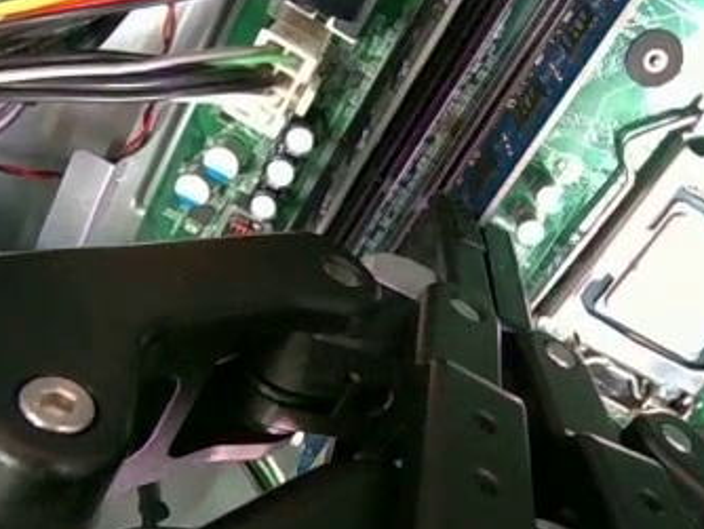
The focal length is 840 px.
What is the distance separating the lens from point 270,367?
0.113 m

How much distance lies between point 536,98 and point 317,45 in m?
0.049

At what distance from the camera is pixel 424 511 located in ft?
0.250

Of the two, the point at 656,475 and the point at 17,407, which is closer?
the point at 17,407

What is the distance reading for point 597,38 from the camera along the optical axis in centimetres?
17.4

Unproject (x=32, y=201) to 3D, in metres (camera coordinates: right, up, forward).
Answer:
(-0.082, 0.016, 0.219)

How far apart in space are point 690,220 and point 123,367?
144mm

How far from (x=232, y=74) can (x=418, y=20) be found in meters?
0.043

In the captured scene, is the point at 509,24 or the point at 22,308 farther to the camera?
the point at 509,24

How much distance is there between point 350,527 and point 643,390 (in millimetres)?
149

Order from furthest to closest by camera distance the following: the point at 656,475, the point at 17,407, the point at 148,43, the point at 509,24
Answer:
the point at 148,43 > the point at 509,24 > the point at 656,475 > the point at 17,407

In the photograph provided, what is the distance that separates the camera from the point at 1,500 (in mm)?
72

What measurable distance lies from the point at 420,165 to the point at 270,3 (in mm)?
46

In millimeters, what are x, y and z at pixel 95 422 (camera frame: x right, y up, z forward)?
(-23, -15, 77)

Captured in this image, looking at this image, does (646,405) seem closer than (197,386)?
No

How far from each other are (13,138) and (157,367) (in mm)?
141

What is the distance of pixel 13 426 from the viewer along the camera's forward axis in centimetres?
7.2

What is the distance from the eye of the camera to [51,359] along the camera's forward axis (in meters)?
0.081

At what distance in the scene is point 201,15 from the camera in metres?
0.184

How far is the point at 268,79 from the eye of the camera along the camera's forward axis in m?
0.158

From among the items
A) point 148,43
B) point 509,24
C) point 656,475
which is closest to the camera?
point 656,475

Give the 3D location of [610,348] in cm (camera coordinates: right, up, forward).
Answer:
(6.4, -2.1, 20.3)

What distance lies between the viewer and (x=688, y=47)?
17.4cm
